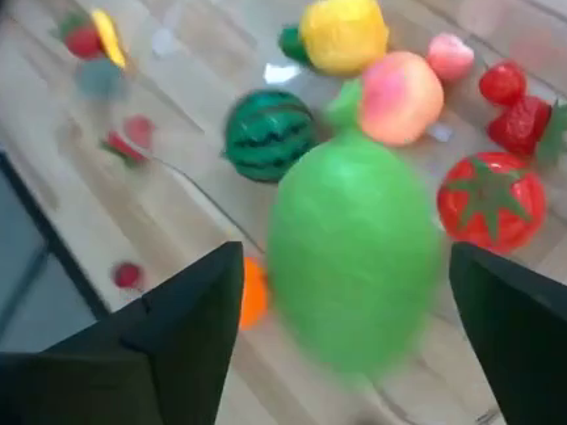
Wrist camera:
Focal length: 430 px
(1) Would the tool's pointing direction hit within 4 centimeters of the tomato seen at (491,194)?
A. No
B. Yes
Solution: A
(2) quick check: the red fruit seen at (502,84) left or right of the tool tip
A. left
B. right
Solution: B
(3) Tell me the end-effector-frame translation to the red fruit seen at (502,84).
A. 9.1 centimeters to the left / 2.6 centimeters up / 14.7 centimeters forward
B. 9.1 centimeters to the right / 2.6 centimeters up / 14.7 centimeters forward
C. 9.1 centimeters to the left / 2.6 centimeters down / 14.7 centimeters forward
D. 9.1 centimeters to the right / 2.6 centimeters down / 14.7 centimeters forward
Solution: B
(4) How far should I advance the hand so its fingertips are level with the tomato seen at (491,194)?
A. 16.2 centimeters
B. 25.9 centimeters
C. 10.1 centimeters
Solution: C
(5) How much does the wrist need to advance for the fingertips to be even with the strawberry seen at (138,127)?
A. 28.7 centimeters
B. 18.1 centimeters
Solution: A
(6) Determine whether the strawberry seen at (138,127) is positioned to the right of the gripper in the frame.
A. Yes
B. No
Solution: B
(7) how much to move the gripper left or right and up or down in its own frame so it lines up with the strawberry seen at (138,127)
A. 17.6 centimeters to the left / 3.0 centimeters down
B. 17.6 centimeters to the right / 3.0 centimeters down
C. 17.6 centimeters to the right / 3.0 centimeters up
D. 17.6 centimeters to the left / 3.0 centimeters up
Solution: A
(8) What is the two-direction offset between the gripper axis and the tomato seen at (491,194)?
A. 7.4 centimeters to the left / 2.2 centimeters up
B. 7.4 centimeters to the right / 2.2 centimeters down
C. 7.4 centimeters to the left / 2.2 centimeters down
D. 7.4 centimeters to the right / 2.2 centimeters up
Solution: B
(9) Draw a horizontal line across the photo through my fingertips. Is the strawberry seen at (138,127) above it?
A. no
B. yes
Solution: B
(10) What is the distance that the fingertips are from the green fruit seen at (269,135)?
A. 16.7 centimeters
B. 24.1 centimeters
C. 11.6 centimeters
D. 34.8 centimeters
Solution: A
